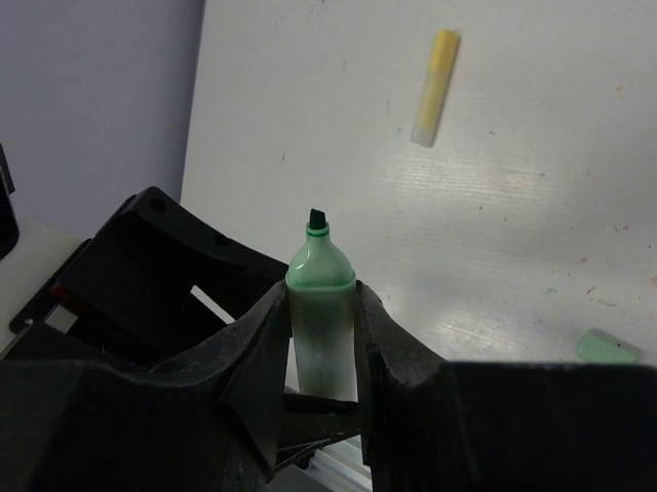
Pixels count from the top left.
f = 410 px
The surface at (x=276, y=187) is at a depth of 56.4 cm.
When the surface at (x=200, y=222) and the surface at (x=46, y=36) are compared by camera distance, the farther is the surface at (x=46, y=36).
The surface at (x=578, y=237) sits 36.1 cm from the camera.
Out of the surface at (x=215, y=67) and the surface at (x=234, y=273), closest to the camera is the surface at (x=234, y=273).
Along the camera's viewing axis, the surface at (x=110, y=77) is 60.5 cm out.
